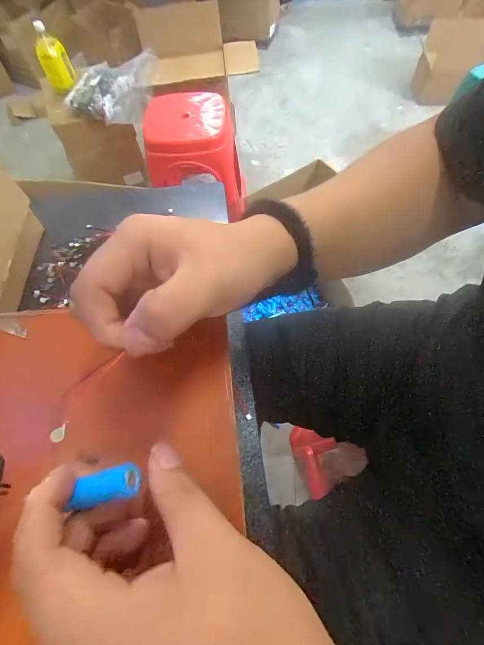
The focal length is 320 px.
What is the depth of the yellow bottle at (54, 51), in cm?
111.4
